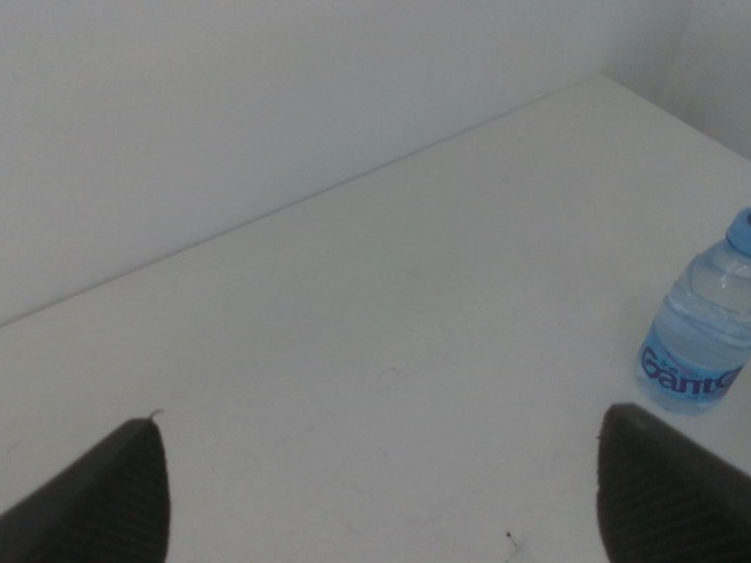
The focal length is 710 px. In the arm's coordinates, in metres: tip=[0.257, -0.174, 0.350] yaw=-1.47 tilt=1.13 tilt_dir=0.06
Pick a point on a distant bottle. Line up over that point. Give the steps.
Distant bottle: at (718, 318)
Where the gripper would land: below the image
Error right in the image: about 0.231 m
Error up in the image: about 0.222 m
Image right, in the arm's axes = (cos(yaw), sin(yaw)) = (cos(-1.47), sin(-1.47)) = (0.101, -0.995)
Image up, in the arm's axes = (-sin(yaw), cos(yaw)) = (0.995, 0.101)
Move = error right * image right + error up * image up = 0.231 * (0.101, -0.995) + 0.222 * (0.995, 0.101) = (0.244, -0.207) m
New position = tip + move = (0.257, -0.174) + (0.244, -0.207) = (0.501, -0.381) m
Length of the move = sqrt(0.244^2 + (-0.207)^2) = 0.320 m
Already lined up (within 0.02 m)? 0.320 >= 0.02, so no
